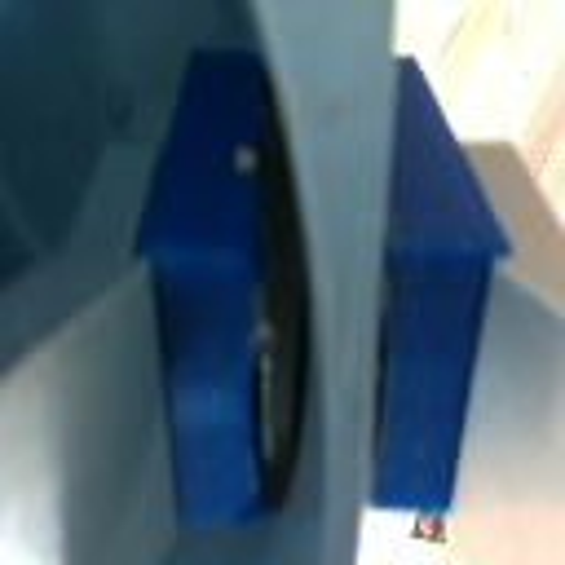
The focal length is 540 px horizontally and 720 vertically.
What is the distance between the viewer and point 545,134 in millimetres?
485

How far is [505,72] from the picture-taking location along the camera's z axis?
1.539 feet

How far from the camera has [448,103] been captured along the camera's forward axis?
46.7cm

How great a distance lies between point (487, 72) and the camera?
1.531 feet

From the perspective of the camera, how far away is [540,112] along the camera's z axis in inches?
18.92

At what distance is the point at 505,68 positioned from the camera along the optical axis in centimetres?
46.8

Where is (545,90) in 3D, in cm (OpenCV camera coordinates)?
(22.7, -12.4, 47.7)

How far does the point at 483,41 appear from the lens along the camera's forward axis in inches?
18.15

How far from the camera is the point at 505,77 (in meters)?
0.470

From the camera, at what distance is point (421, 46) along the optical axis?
45.4cm
